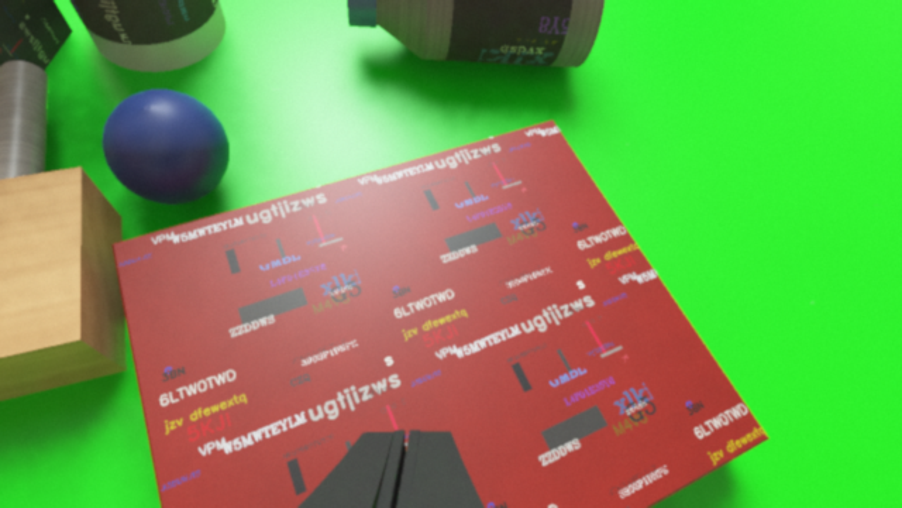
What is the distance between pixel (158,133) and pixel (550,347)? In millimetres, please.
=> 152 mm
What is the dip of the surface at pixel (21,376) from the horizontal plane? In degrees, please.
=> 90 degrees
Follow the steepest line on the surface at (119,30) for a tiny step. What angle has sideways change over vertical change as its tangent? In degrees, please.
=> 0 degrees
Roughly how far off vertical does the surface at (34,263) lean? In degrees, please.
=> 90 degrees
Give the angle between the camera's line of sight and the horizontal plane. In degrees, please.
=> 61 degrees
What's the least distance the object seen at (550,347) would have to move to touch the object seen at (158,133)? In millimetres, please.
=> 17 mm
